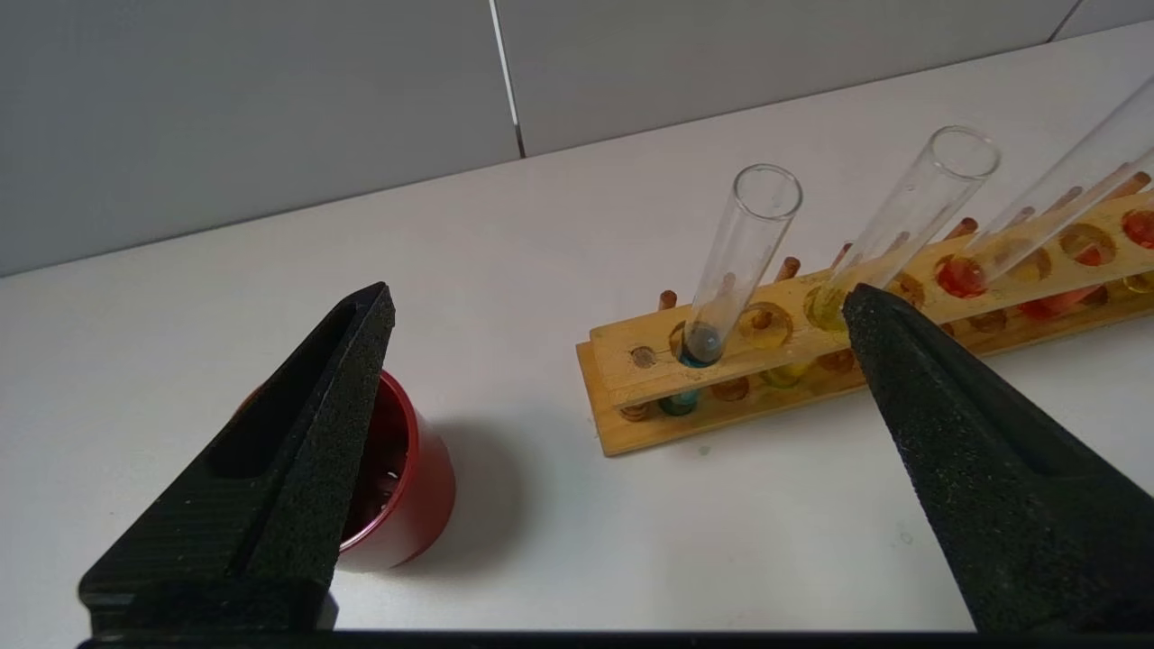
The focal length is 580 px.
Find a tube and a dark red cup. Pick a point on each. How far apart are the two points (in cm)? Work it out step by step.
Tube: pixel (956, 163), depth ≈ 15.7 cm
Dark red cup: pixel (407, 480), depth ≈ 22.3 cm
Gap in the image plane ≈ 19.8 cm
Depth gap = 22.3 - 15.7 = 6.6 cm
Straight-line distance = √(gap in the image plane² + depth gap²) = √(19.8² + 6.6²) = 20.9 cm
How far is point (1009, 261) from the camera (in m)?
0.229
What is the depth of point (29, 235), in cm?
36.9
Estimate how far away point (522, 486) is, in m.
0.309
